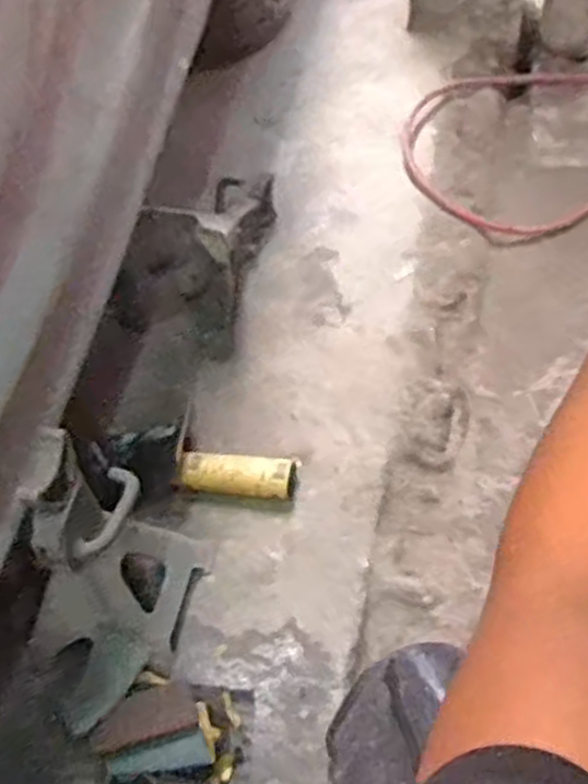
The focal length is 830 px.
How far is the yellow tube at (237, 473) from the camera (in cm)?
107.4
